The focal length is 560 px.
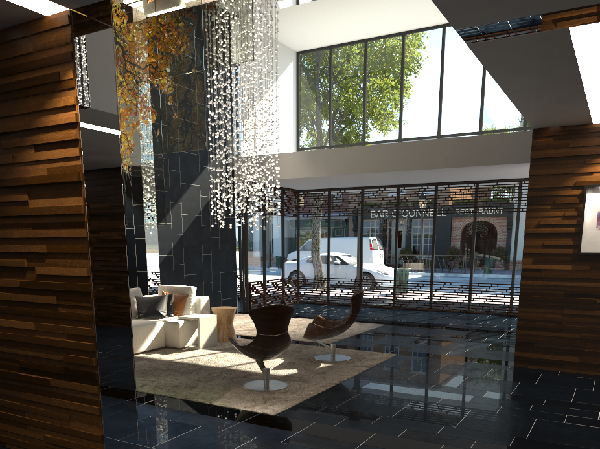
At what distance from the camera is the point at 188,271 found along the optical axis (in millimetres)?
10788

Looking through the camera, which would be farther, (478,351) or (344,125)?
(344,125)

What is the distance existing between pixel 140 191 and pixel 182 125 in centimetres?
69

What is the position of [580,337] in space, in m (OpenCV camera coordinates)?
(3.28, 1.30, 6.43)

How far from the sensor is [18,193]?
3770 millimetres

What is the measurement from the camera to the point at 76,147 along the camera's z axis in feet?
11.5

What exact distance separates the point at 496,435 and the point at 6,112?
4168 mm

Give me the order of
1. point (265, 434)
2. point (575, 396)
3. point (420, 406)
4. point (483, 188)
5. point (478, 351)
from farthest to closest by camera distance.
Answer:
point (483, 188) > point (478, 351) > point (575, 396) > point (420, 406) > point (265, 434)

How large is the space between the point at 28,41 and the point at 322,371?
14.3 feet

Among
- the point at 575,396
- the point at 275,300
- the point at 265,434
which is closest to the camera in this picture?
the point at 265,434

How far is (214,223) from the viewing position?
1155cm

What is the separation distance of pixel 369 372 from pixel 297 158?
6.20 meters

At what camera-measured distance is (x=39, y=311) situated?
369 cm

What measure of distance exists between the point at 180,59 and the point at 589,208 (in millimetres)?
4645

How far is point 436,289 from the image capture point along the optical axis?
12538 mm

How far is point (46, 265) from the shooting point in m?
3.65

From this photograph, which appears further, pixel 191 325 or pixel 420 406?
pixel 191 325

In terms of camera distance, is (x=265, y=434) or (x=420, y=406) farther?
(x=420, y=406)

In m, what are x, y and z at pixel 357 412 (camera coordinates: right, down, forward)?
(0.52, 1.68, 4.84)

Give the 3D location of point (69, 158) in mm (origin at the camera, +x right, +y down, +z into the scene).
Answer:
(-1383, -377, 3541)

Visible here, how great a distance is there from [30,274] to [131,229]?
639cm

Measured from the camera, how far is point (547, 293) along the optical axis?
6.66m

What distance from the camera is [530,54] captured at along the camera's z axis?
4.29m
